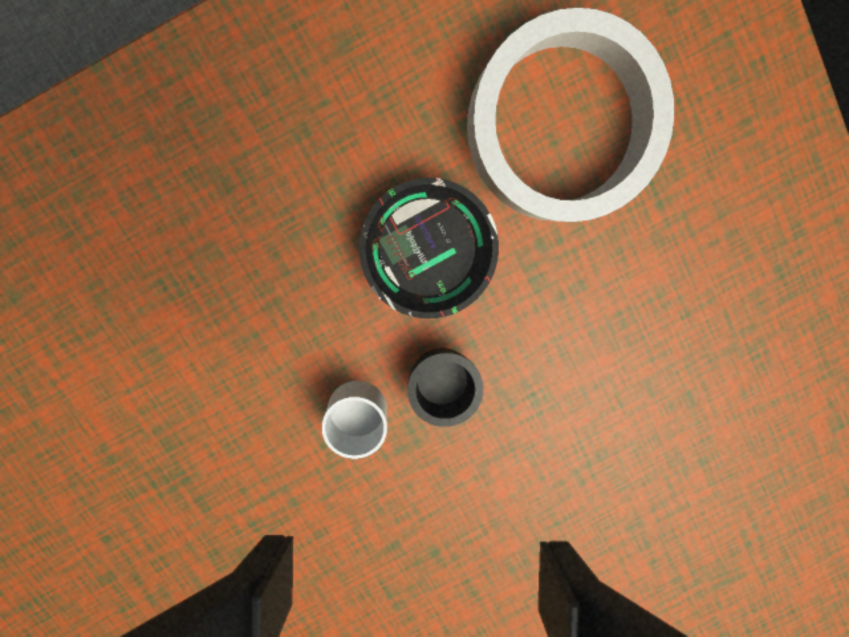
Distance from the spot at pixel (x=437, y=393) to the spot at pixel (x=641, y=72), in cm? ~18.7 cm.
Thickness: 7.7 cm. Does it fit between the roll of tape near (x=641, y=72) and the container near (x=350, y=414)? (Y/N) Y.
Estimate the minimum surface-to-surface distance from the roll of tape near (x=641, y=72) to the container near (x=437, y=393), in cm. ~7.8 cm.
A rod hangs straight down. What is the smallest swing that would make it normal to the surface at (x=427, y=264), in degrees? ~0°.
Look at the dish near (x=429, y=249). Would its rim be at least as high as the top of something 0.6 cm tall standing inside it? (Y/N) Y.
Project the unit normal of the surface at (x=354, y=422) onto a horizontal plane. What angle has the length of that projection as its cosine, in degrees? ~90°.
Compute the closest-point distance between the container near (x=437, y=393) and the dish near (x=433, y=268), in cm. ~1.7 cm.
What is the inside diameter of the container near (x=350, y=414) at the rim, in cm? ~2.9 cm.
